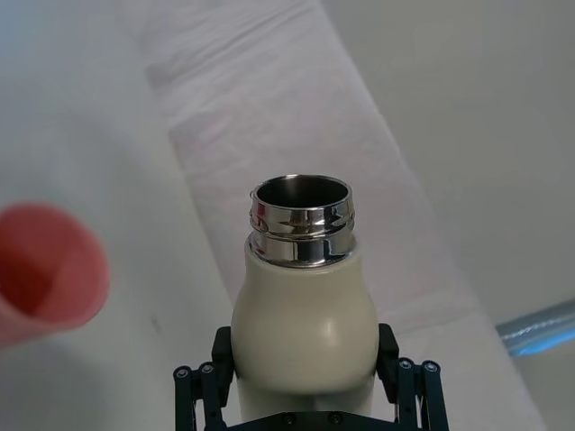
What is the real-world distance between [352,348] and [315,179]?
7.2cm

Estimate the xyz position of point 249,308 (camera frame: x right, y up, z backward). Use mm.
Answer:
(-16, -39, -147)

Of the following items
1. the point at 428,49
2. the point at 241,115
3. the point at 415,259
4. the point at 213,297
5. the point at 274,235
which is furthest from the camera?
the point at 428,49

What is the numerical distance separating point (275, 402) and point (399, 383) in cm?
5.2

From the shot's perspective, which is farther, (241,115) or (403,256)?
(241,115)

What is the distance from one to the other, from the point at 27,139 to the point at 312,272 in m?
0.297

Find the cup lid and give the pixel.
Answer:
(44, 270)

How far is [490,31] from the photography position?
75.8cm

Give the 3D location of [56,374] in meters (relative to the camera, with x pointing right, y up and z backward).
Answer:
(-0.154, -0.106, -0.234)

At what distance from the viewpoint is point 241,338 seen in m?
0.149

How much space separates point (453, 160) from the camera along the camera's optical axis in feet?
2.448

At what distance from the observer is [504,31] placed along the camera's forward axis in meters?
0.750

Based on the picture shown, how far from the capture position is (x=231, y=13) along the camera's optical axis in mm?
628

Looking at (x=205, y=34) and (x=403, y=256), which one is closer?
(x=403, y=256)

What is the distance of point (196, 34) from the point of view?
64.3cm

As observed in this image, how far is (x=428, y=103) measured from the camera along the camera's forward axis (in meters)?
0.780

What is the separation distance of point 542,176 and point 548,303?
0.244m

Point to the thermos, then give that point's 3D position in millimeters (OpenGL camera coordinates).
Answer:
(305, 315), at (7, -39, -139)

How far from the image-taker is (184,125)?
628 mm
